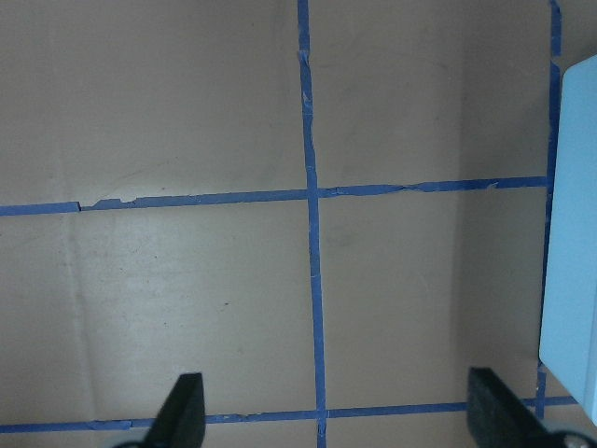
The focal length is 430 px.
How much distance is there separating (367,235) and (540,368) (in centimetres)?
24.0

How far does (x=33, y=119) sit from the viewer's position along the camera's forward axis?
413 millimetres

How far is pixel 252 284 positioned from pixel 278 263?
35mm

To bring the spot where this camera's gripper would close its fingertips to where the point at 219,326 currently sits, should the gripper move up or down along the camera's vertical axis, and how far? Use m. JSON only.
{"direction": "down", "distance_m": 0.050}

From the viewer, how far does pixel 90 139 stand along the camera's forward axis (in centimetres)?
41.7

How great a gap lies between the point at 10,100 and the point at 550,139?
0.523 metres

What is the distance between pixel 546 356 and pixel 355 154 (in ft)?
0.935

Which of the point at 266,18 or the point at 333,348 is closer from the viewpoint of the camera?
the point at 266,18

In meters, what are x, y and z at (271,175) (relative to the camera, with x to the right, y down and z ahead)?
(-0.032, -0.044, 0.425)

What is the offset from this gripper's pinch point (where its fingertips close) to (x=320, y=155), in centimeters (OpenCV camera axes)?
(0.5, -12.4, 26.2)

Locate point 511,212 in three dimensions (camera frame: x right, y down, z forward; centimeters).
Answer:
(20.9, -0.9, 43.4)

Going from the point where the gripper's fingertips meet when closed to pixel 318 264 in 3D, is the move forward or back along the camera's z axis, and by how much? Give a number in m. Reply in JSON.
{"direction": "forward", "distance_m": 0.282}

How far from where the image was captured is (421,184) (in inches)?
16.85

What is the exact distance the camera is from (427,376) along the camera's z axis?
463mm

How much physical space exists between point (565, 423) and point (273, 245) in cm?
37.9

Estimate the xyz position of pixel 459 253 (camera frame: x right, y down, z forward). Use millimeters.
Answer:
(159, 33, 440)

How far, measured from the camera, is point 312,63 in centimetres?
40.7

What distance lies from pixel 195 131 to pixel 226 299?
17.2 cm

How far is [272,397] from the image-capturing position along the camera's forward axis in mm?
466

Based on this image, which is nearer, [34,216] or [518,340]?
[34,216]

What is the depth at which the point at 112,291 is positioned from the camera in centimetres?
44.4

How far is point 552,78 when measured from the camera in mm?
411

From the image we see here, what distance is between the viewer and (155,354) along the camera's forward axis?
0.456 meters

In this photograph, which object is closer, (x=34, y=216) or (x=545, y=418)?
(x=34, y=216)

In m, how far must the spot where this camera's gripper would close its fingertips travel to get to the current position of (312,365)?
0.315
